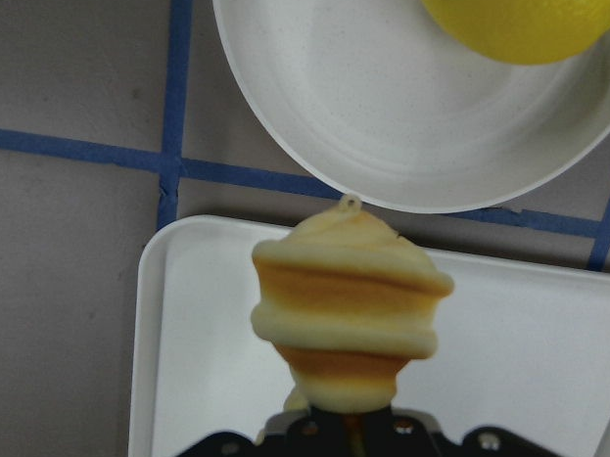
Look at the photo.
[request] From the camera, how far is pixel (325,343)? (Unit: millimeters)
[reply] 121 mm
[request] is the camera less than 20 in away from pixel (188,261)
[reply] yes
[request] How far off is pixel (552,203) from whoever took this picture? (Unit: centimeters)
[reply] 24.6 cm
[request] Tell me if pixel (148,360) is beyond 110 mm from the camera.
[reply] yes
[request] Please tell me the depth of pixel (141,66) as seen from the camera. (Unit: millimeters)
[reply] 219 mm
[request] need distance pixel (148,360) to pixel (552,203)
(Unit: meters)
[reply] 0.241 m
